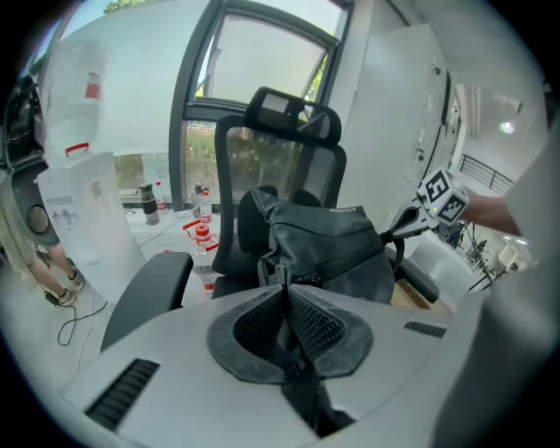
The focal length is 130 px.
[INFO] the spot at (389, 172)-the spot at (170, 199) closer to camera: The spot at (389, 172)
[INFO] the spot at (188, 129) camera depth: 62.1cm
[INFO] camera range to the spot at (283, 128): 40.6cm
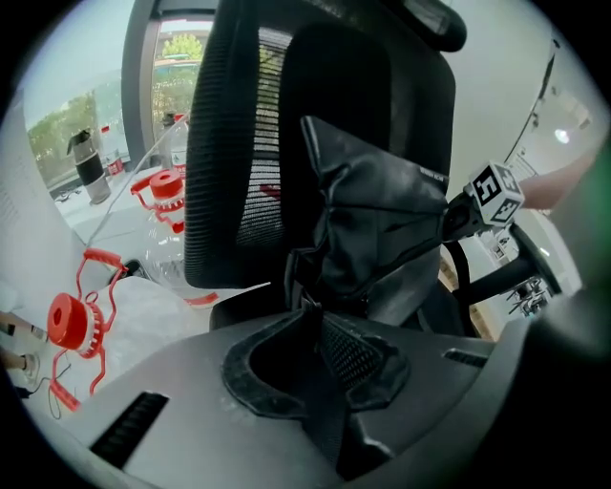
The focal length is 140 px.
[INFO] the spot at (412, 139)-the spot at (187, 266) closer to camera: The spot at (187, 266)
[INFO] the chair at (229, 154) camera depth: 8.6cm
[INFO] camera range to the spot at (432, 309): 22.3cm
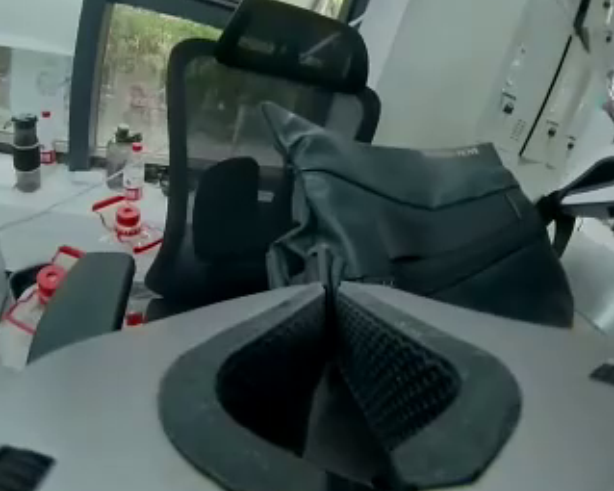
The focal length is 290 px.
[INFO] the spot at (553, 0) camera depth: 40.2cm
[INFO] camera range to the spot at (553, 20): 44.2cm
